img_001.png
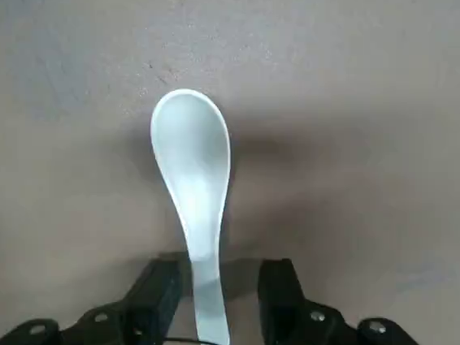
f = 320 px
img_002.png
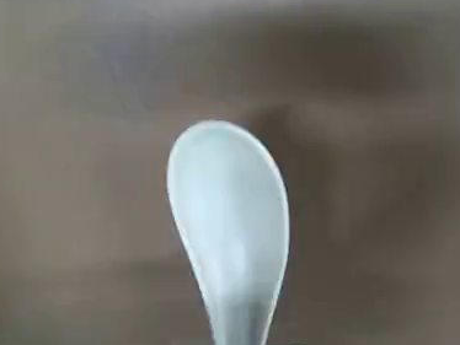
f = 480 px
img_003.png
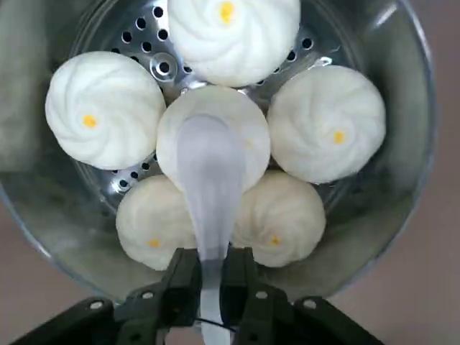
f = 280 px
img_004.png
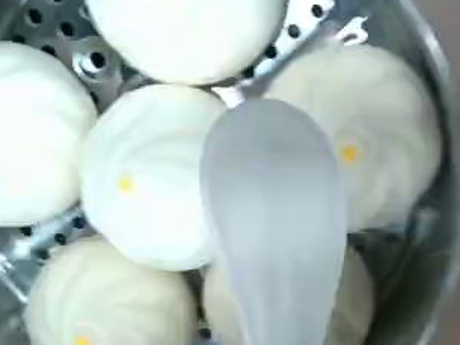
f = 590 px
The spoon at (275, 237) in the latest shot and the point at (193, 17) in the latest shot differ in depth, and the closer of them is the spoon at (275, 237) in the latest shot.
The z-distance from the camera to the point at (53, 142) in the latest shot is 254 mm.
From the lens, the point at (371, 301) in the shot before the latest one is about 325 mm away.
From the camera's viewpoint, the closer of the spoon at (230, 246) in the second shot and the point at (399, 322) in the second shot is the spoon at (230, 246) in the second shot.
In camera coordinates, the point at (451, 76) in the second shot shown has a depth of 158 mm.
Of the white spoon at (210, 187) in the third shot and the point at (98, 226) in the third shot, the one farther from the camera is the point at (98, 226) in the third shot.
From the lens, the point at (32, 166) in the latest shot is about 253 mm away.
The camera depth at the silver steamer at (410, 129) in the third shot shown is 155 mm.
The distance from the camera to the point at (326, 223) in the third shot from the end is 184 mm.
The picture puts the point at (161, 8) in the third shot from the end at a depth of 169 mm.
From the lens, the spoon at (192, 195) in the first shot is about 158 mm away.
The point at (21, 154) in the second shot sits 198 mm from the camera.
